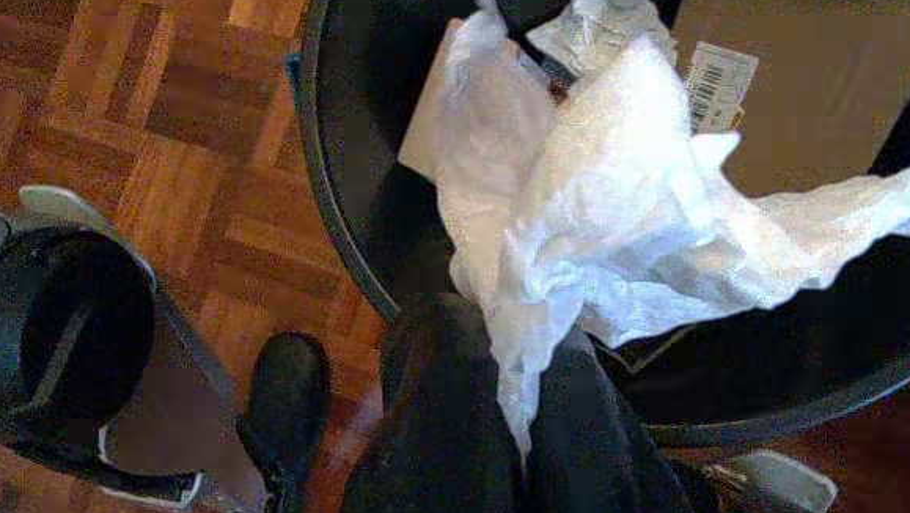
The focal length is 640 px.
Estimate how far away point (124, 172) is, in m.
0.63
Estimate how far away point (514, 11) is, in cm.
39.3
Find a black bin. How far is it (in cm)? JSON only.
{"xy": [370, 65], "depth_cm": 30.2}
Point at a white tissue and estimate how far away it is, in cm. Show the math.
Location: (612, 10)
Opposite edges: (546, 53), (651, 2)
Size in pixels = √((651 - 546)² + (53 - 2)²) = 117 px
True size ≈ 7.0 cm
Depth = focal length × true size / size in pixels = 640 × 7.0 / 117 = 38.3 cm
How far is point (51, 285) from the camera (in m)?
0.23
